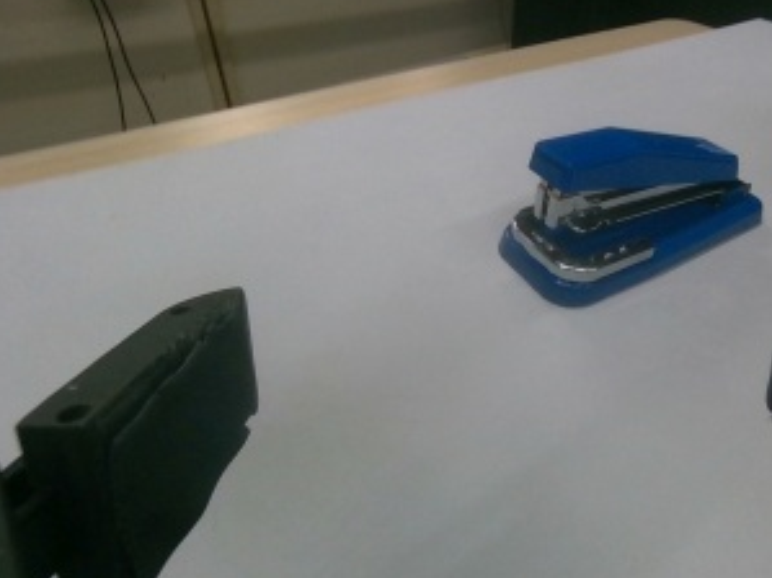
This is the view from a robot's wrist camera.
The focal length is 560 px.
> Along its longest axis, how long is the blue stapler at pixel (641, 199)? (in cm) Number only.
11.2
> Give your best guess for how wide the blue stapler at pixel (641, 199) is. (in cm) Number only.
7.0
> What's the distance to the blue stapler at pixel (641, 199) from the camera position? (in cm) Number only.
25.2
